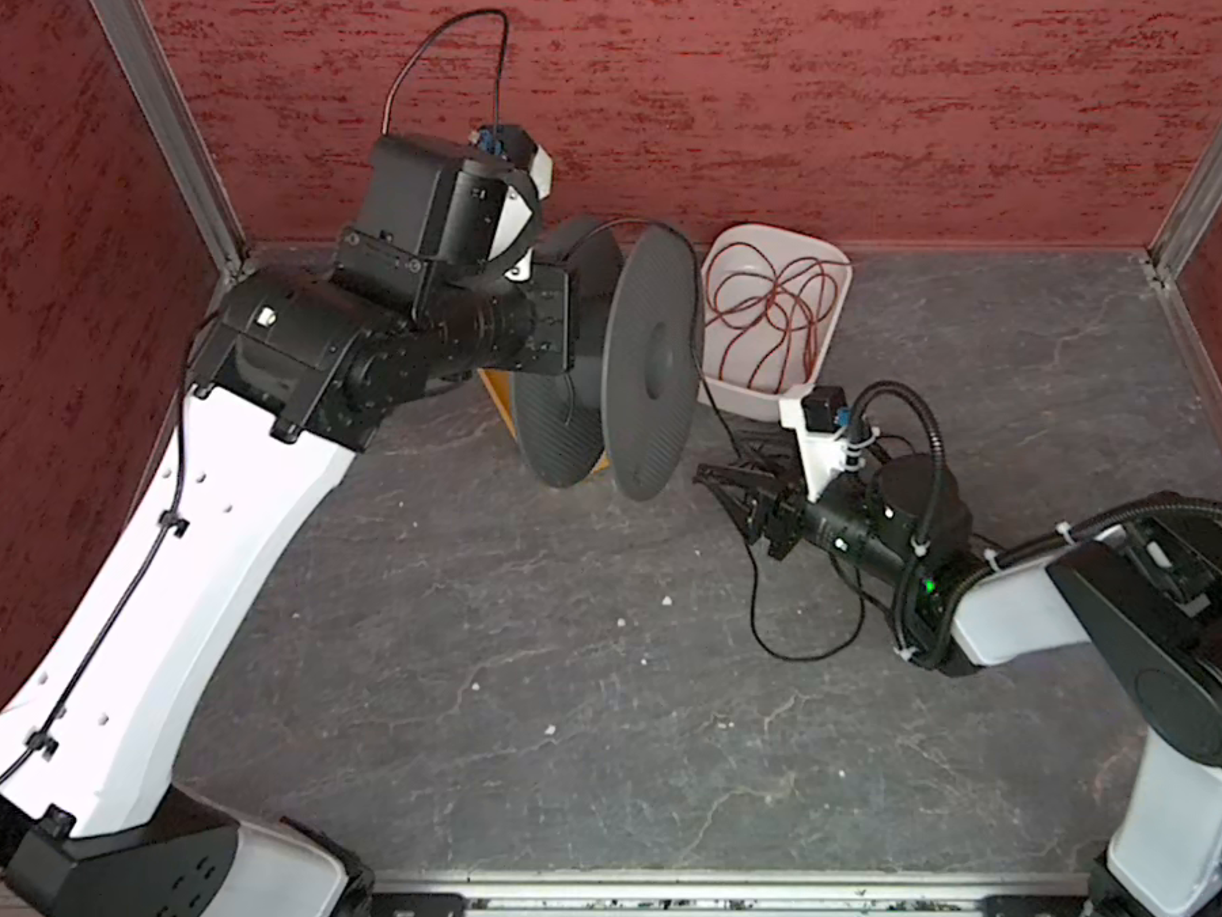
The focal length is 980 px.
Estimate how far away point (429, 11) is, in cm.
101.0
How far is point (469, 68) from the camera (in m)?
1.067
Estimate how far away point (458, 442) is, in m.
1.057
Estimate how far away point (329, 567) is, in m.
0.967
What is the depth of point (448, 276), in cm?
50.3
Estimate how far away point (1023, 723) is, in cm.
87.6
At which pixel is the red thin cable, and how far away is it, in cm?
(790, 294), 117.8 cm
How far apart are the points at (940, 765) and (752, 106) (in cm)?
69.1
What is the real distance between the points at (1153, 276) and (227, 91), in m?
1.141
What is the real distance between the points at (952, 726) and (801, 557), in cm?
20.2
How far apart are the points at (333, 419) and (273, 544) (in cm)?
6.4
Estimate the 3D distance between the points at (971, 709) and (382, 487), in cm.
61.6
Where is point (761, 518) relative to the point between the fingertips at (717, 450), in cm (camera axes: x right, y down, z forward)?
3.2, 4.9, -6.8
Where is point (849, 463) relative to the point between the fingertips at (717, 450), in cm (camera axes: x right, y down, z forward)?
10.3, 0.2, -8.1
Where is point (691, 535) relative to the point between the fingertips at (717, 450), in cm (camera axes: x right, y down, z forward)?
-2.0, 9.8, 10.6
